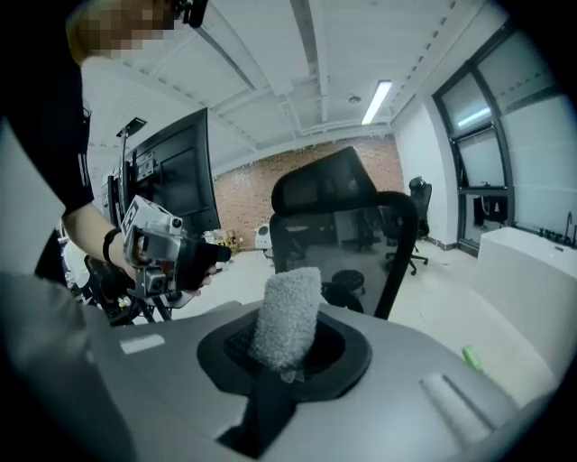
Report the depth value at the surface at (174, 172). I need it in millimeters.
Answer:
547 mm or so.
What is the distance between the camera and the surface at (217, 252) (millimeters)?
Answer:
Depth: 193 mm.
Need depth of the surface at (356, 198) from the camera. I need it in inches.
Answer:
Close to 12.8 in.
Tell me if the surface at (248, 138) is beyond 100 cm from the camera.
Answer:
yes
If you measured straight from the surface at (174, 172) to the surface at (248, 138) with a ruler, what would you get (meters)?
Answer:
About 2.898 m.
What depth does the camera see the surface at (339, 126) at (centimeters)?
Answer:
That's 254.0 cm.
